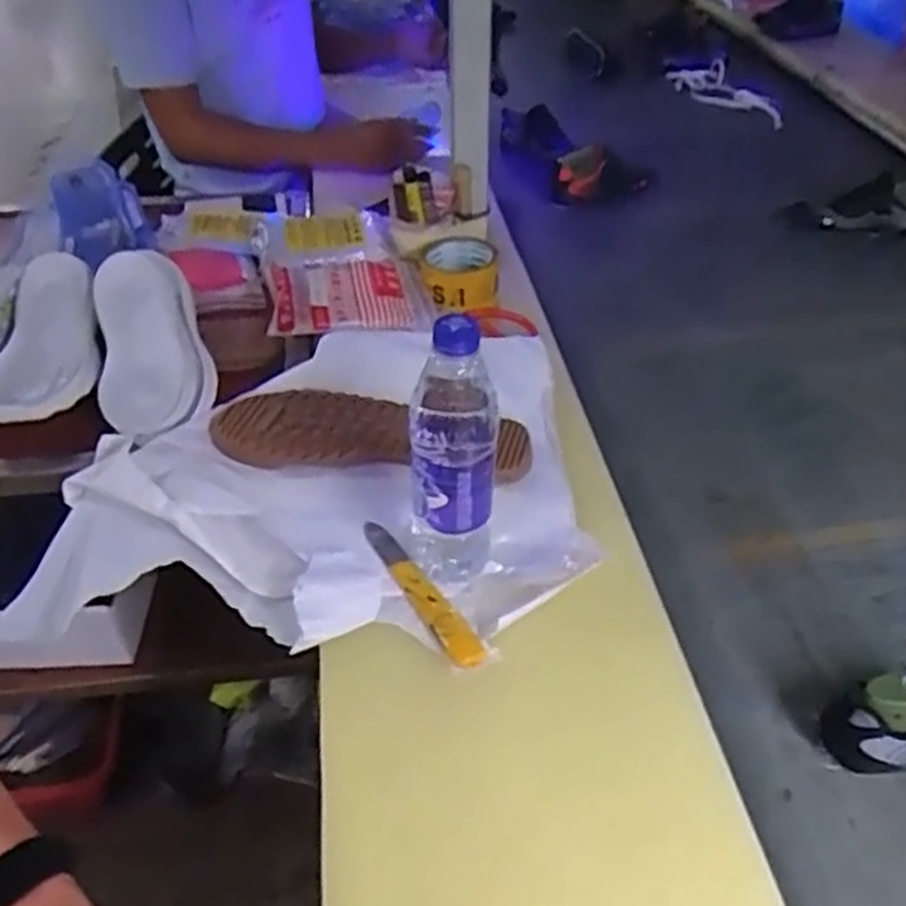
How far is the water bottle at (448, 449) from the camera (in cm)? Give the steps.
Edges: (453, 313), (453, 583)
Actual span across the view ≈ 19.0 cm
Span in pixels = 583 − 313 = 270 px
Focal length ≈ 840 px
Depth = focal length × actual span ÷ span in pixels = 840 × 19.0 ÷ 270 = 59.1 cm
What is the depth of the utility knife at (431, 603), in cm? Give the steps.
Edges: (367, 522), (477, 665)
Actual span across the view ≈ 13.8 cm
Span in pixels = √((477 − 367)² + (665 − 522)²) = 180 px
Depth = focal length × actual span ÷ span in pixels = 840 × 13.8 ÷ 180 = 64.4 cm
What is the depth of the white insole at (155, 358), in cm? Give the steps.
Edges: (115, 253), (170, 428)
Actual span across the view ≈ 17.5 cm
Span in pixels = √((170 − 115)² + (428 − 253)²) = 183 px
Depth = focal length × actual span ÷ span in pixels = 840 × 17.5 ÷ 183 = 80.3 cm
